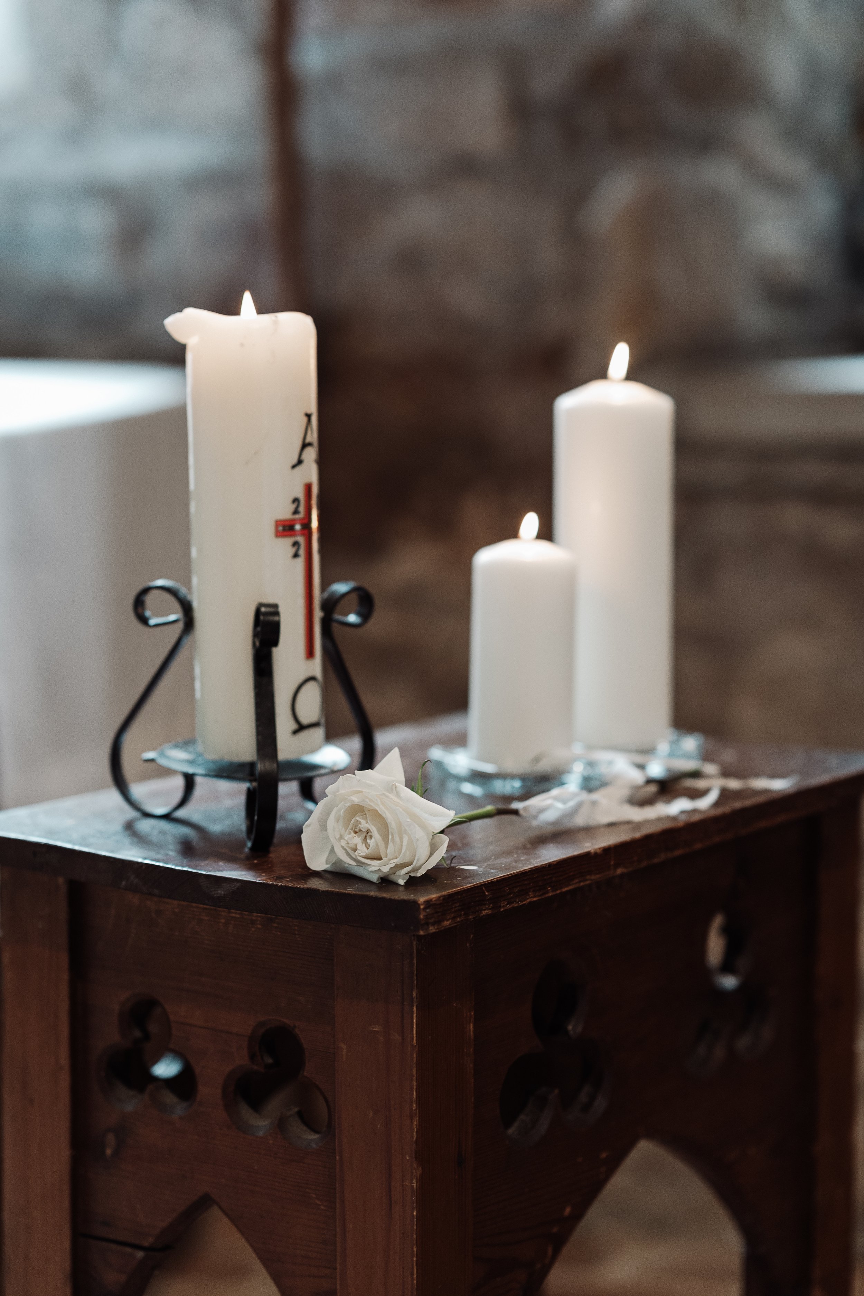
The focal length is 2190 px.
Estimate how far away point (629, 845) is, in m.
1.162
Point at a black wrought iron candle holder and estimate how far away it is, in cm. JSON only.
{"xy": [266, 713], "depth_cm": 111.8}
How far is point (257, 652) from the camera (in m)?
1.124
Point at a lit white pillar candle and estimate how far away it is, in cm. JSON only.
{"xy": [254, 523], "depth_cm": 113.2}
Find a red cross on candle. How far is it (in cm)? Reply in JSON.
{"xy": [303, 546], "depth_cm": 115.0}
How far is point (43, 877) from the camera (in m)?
1.172
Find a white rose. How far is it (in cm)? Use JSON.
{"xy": [376, 827], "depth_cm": 105.1}
